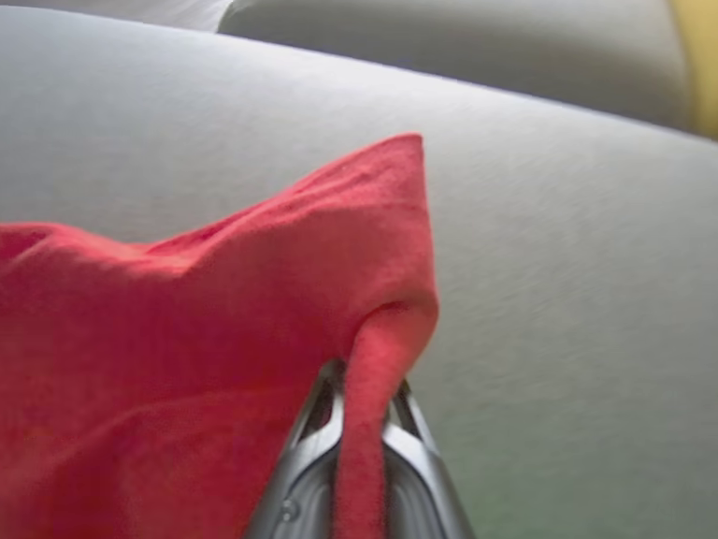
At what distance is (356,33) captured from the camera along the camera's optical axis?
54.2cm

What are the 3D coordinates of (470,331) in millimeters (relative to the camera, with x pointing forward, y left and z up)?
(194, -47, -26)

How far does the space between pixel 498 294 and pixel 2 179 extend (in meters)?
0.256

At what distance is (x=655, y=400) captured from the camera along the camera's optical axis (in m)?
0.181

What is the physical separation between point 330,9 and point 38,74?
34.1cm

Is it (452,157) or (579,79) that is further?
(579,79)

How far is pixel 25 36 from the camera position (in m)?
0.366

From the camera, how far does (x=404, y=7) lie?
21.53 inches

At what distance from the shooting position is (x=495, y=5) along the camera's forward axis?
563mm

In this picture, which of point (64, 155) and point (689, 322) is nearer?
point (689, 322)

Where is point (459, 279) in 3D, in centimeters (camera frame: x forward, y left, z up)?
(21.3, -4.6, -0.5)

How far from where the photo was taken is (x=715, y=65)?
46.8cm

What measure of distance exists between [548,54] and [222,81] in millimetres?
371

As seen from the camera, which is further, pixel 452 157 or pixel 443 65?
pixel 443 65

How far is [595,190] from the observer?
0.272m

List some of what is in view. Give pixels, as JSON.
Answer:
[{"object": "red garment", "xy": [64, 368]}]

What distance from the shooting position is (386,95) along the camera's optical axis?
33.0cm

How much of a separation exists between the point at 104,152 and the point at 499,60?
1.407 feet
